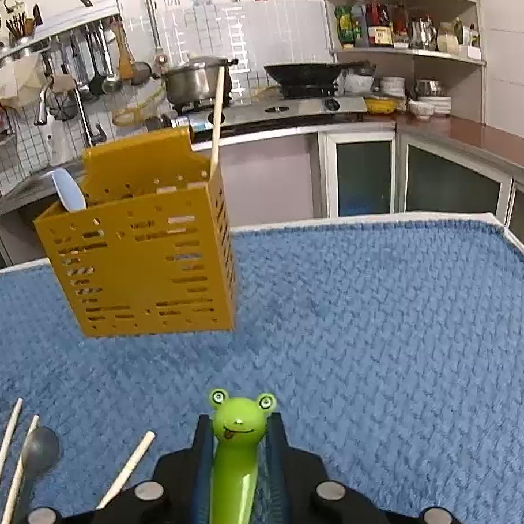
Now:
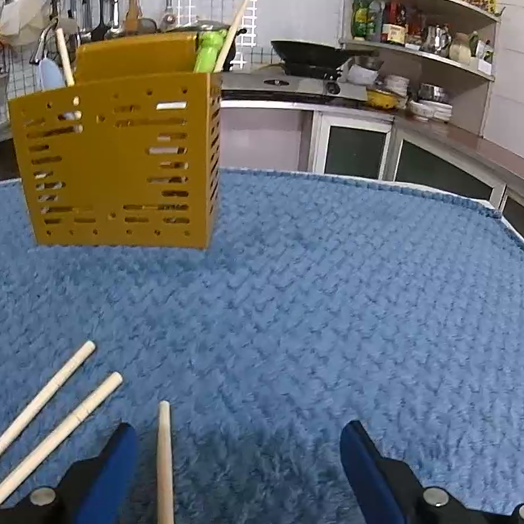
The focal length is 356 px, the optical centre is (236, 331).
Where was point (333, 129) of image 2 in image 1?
[339, 146]
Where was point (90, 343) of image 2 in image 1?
[150, 432]
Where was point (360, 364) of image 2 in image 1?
[364, 425]
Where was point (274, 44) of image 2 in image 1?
[268, 69]
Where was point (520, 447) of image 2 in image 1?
[504, 477]
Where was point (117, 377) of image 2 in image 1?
hidden
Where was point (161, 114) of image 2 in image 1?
[173, 227]
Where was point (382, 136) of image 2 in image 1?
[388, 144]
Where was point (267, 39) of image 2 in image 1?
[259, 63]
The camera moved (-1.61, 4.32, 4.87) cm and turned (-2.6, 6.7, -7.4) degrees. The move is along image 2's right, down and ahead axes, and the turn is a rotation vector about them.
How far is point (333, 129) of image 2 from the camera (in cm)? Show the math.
In image 1: (339, 146)
Lens distortion: too large to triangulate
Estimated depth: about 105.0 cm
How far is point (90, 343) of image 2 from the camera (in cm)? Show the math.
In image 1: (150, 432)
Lens distortion: too large to triangulate
Estimated depth: about 17.9 cm
